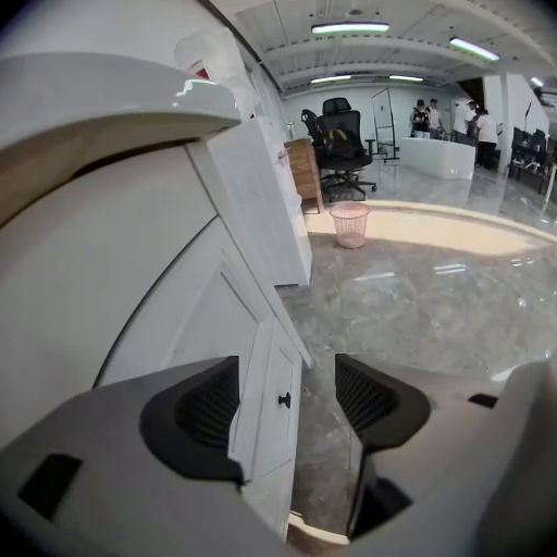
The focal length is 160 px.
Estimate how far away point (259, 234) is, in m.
0.77
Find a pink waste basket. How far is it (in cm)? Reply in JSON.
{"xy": [350, 223], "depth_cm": 98.0}
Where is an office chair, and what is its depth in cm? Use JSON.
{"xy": [342, 136], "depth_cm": 151.9}
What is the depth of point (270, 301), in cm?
32.7
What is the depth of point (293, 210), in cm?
75.0
